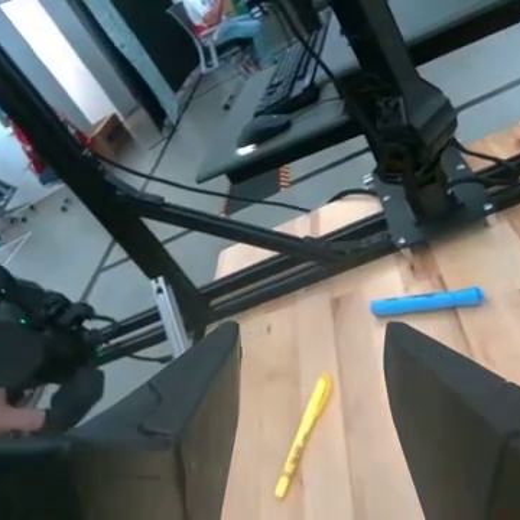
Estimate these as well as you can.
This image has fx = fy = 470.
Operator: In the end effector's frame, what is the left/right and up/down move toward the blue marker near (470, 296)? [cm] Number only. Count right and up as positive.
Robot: [19.4, -14.7]
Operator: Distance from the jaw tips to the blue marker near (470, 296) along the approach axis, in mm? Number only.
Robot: 345
